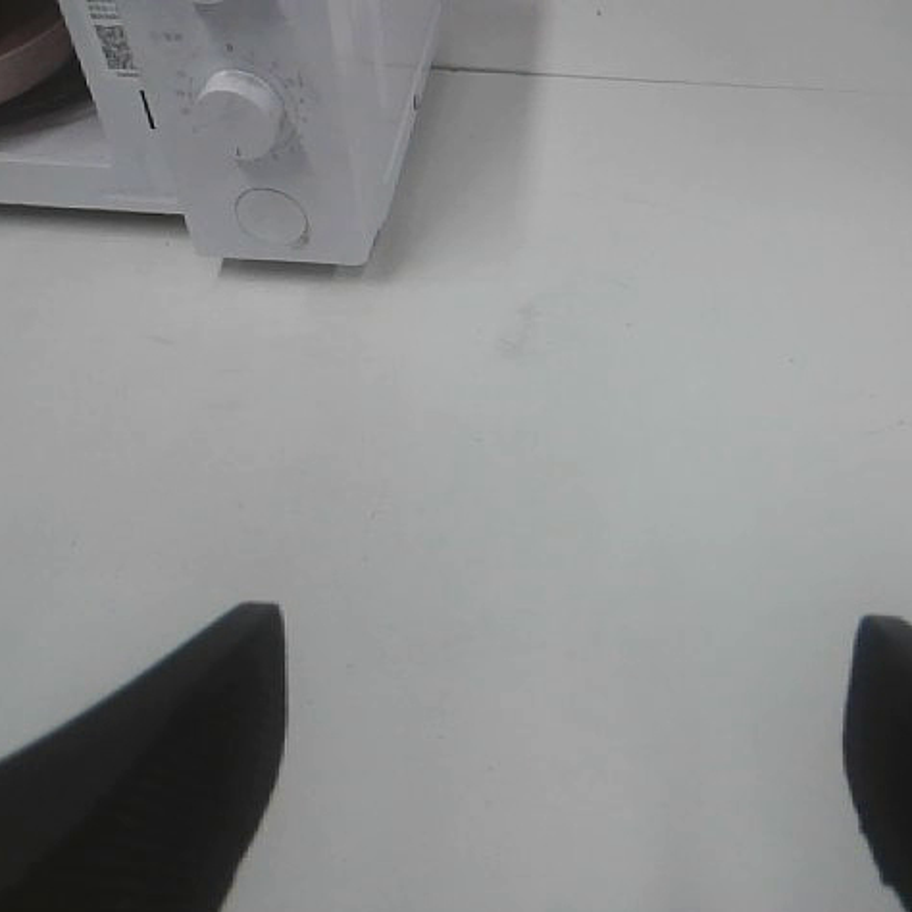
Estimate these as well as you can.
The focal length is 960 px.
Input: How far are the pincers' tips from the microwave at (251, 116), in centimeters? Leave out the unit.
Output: 39.2
